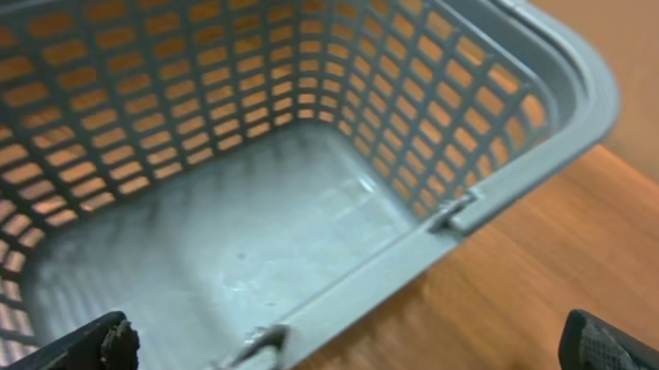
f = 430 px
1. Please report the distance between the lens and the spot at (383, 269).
6.8in.
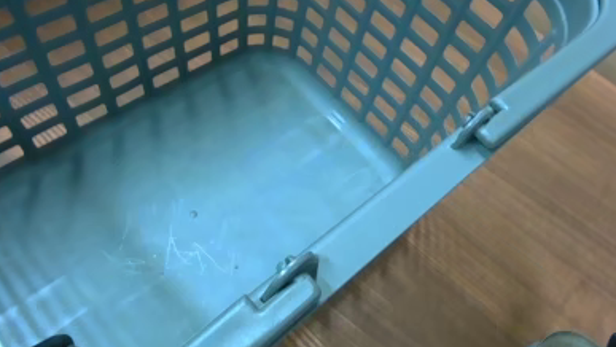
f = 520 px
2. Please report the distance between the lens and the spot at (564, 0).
11.3in.
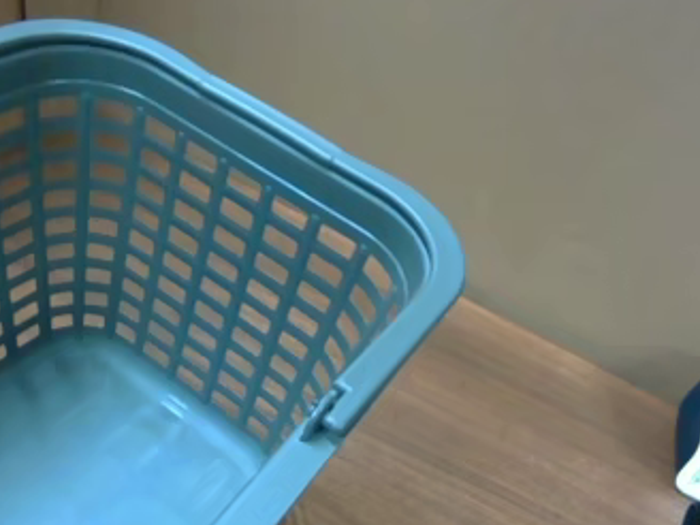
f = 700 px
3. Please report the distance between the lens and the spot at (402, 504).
22.3in.
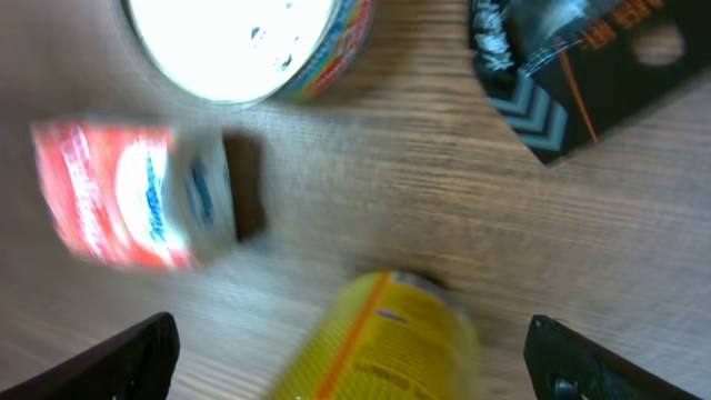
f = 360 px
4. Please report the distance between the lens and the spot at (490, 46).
3.9in.
